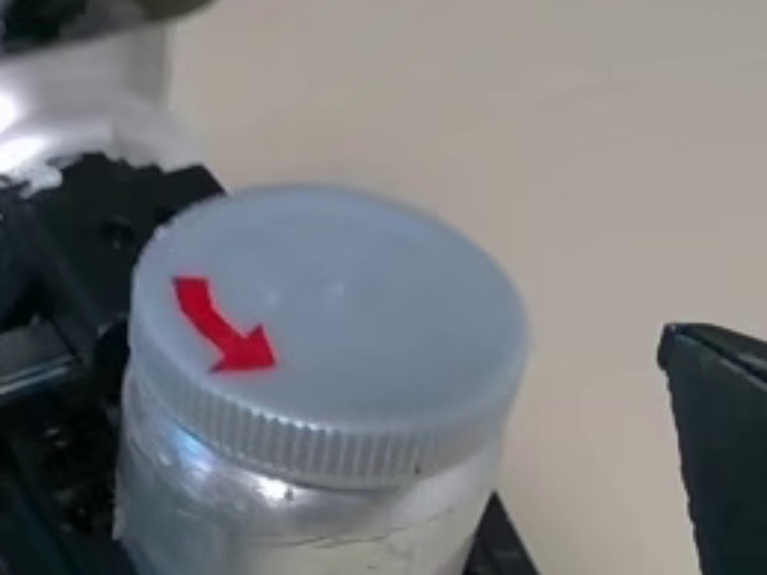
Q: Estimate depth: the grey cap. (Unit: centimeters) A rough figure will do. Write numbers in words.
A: fifteen centimetres
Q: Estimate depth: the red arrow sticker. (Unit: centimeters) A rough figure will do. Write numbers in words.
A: fourteen centimetres
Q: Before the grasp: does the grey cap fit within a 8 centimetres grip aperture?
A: yes
